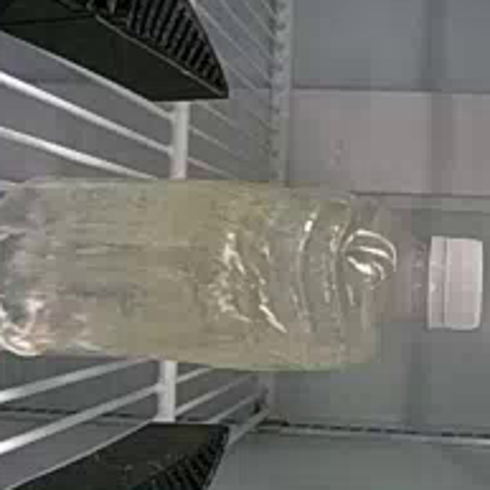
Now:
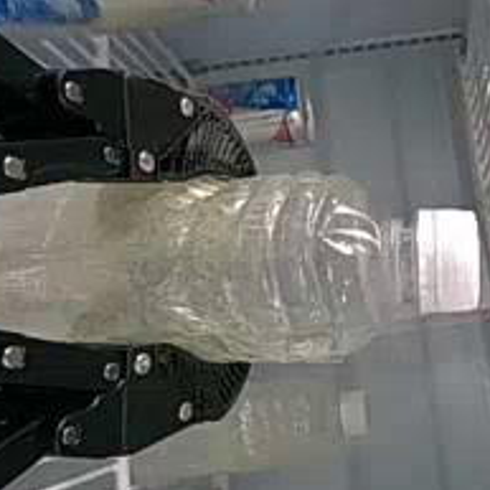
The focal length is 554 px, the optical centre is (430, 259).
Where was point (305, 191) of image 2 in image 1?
moved
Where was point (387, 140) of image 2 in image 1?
out of view
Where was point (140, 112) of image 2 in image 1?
moved
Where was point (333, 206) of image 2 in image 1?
moved
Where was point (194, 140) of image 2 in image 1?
moved
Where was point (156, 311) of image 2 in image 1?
moved
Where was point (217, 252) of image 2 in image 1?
moved
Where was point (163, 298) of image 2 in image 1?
moved
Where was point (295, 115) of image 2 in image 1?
out of view
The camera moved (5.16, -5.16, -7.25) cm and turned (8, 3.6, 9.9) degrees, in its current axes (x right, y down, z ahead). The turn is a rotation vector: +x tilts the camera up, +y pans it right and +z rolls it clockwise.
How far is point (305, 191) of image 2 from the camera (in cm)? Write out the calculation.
Match in image 1: it moved, so can't triangulate
Estimated depth ≈ 14.6 cm
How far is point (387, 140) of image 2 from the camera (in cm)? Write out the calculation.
Match in image 1: out of view, so can't triangulate
Estimated depth ≈ 56.8 cm
